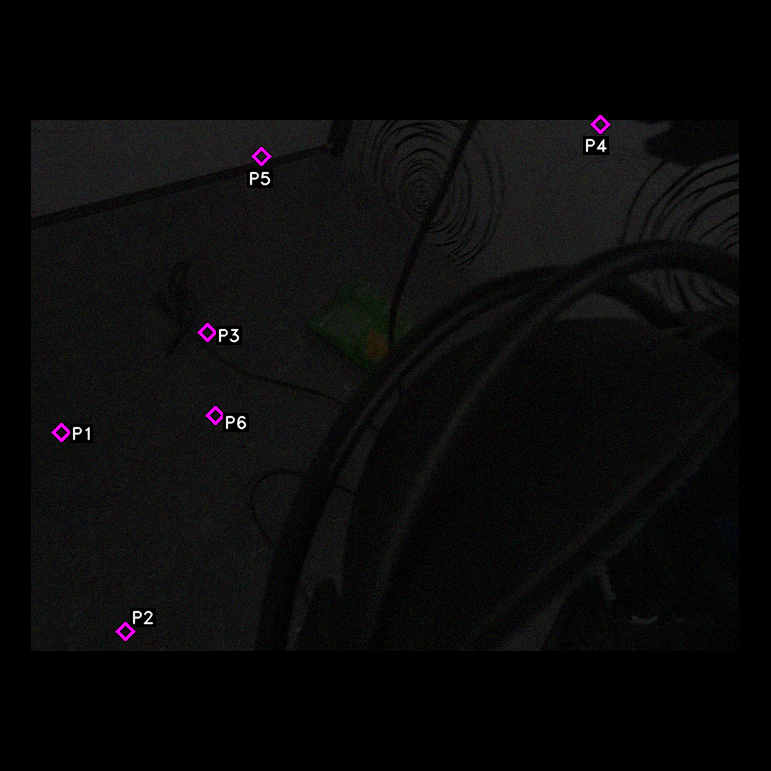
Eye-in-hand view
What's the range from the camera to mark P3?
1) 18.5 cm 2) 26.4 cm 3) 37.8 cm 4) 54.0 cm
4)
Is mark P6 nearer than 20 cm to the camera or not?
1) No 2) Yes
1)
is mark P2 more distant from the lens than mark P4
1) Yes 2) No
2)
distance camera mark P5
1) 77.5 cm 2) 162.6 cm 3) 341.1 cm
1)
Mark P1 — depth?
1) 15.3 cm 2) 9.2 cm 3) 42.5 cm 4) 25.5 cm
3)
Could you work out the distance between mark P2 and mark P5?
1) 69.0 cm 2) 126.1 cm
1)
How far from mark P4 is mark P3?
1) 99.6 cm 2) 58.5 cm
2)
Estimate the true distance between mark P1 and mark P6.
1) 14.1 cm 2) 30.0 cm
1)
